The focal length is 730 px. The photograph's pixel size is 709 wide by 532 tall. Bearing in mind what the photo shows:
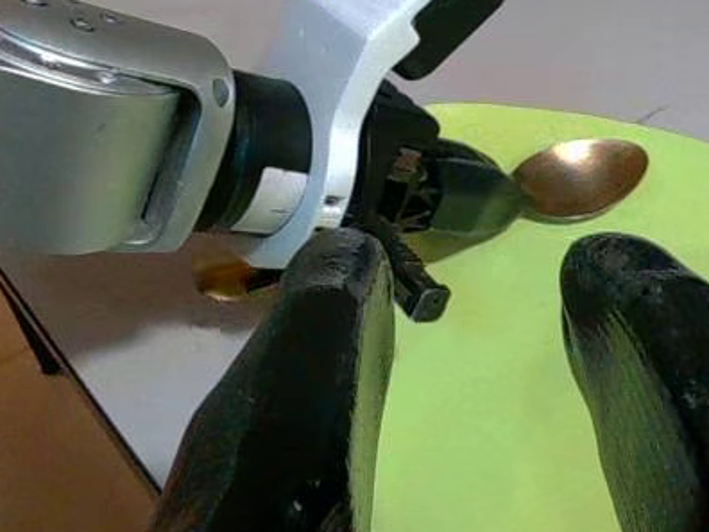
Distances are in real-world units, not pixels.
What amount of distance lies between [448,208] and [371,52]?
0.076m

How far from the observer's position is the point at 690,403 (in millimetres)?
63

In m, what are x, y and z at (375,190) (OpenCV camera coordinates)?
(0.006, -0.022, 0.207)

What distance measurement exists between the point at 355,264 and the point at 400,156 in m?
0.127

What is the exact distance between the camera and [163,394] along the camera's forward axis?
23.7 cm

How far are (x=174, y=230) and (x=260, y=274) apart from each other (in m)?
0.075

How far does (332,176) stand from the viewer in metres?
0.190

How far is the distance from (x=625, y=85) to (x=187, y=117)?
0.868 ft

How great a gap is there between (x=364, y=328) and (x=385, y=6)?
0.116 meters

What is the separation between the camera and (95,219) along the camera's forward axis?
17.0cm

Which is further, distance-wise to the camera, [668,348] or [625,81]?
[625,81]

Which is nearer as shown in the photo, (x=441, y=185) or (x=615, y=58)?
(x=441, y=185)

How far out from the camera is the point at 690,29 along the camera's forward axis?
399 millimetres

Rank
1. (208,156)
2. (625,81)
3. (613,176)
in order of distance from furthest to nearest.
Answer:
(625,81) > (613,176) > (208,156)

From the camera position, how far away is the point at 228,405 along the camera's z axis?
6.8 centimetres

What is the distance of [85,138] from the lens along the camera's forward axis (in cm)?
15.6

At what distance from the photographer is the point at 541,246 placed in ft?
0.895

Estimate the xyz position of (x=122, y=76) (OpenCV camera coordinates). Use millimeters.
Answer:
(-50, -41, 158)

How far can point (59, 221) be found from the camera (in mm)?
167

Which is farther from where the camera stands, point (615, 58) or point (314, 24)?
point (615, 58)

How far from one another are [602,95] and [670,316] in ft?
1.005

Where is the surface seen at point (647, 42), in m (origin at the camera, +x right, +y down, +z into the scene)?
(0.167, -0.127, 0.389)

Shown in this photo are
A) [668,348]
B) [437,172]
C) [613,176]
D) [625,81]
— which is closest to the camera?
[668,348]
